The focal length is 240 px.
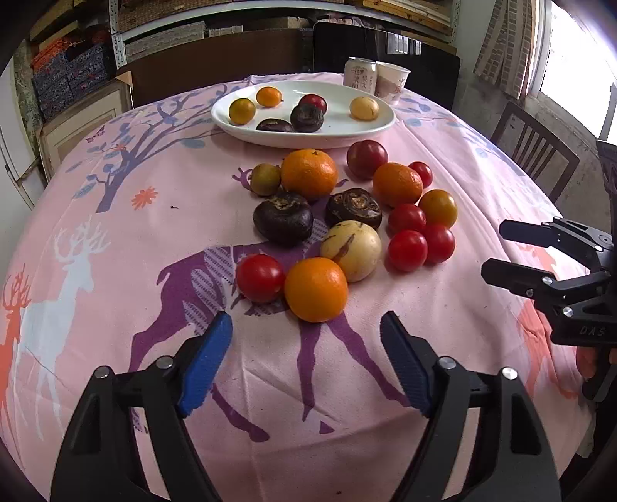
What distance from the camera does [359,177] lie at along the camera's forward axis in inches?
8.71

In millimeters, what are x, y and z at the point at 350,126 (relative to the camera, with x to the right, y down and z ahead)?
(61, -175, 288)

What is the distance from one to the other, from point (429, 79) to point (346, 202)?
1.44 meters

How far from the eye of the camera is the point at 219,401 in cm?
10.7

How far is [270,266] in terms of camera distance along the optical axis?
0.13 meters

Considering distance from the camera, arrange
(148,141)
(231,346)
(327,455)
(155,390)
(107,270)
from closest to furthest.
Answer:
(155,390) < (327,455) < (231,346) < (107,270) < (148,141)

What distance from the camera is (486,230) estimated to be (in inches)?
7.54

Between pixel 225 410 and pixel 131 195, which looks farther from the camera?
pixel 131 195

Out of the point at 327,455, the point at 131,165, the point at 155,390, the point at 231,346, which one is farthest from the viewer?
the point at 131,165

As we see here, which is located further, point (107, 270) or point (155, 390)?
point (107, 270)

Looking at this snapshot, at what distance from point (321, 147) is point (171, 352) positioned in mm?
227

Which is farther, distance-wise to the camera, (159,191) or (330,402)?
(159,191)

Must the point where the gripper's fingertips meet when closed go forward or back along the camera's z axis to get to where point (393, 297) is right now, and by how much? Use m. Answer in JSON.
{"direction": "forward", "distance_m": 0.020}

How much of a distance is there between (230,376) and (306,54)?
1.25 m

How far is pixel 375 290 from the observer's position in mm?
153

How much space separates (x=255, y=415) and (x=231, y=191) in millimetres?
179

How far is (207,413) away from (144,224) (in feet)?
0.55

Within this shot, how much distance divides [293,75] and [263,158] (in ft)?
1.40

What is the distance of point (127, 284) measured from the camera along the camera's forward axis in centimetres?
14.4

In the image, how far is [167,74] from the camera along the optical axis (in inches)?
27.62

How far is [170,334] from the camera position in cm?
12.8

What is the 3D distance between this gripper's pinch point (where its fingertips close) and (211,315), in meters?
0.06

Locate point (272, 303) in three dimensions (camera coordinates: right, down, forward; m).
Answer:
(-0.021, 0.031, 0.146)

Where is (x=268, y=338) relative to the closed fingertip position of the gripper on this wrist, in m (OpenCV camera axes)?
(-0.021, 0.014, 0.002)

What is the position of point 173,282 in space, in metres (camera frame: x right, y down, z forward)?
(-0.094, 0.020, 0.150)

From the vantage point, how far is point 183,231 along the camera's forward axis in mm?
176

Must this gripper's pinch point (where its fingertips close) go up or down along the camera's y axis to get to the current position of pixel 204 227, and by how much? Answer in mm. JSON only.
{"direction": "up", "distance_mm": 56}
